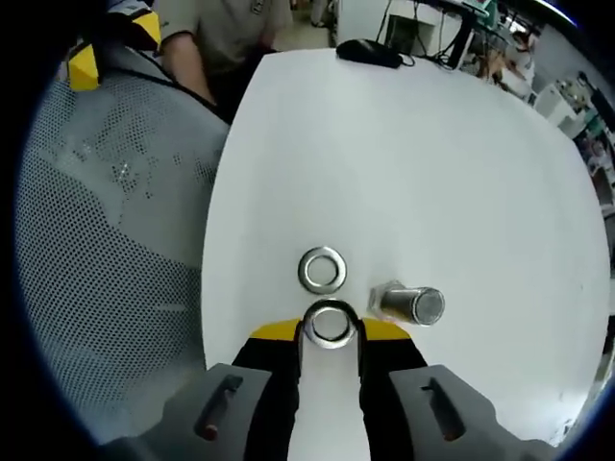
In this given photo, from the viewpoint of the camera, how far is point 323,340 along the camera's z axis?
0.13 metres

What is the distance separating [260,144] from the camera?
19.7 cm

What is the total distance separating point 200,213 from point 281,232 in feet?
0.34

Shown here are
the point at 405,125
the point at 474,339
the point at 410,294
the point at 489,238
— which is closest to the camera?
the point at 410,294

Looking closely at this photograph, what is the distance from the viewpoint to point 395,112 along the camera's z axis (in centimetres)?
20.7

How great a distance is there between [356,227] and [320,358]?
4.32 inches

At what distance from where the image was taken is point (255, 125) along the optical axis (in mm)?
208

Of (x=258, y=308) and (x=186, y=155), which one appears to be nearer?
(x=258, y=308)

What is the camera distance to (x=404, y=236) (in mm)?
162

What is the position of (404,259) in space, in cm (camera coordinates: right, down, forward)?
(6.9, 2.3, 15.6)

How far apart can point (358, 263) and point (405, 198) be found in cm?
7.5

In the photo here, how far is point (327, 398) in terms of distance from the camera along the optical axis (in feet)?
0.41

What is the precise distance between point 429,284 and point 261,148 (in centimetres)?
20.6

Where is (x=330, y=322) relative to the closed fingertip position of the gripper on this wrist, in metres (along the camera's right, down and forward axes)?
(-0.004, 0.012, 0.013)

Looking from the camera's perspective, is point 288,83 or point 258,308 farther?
point 288,83

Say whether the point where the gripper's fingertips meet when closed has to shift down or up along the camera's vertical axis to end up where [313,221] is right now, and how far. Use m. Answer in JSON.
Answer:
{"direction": "up", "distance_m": 0.064}

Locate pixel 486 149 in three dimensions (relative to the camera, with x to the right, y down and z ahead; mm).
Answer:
(230, -114, 193)

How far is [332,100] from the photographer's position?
0.21 m

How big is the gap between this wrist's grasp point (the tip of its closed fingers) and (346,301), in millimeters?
22

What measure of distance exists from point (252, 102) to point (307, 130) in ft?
0.34

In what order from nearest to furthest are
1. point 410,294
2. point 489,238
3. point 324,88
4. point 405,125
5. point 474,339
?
point 410,294 → point 474,339 → point 489,238 → point 405,125 → point 324,88

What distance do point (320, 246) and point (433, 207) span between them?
11.1 centimetres

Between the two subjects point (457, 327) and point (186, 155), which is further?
point (186, 155)

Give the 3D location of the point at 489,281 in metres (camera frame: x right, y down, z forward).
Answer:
(0.167, 0.049, 0.144)

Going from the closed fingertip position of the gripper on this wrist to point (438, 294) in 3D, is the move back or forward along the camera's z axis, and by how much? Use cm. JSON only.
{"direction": "back", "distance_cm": 4.4}

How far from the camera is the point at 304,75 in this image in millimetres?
239

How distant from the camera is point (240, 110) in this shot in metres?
0.22
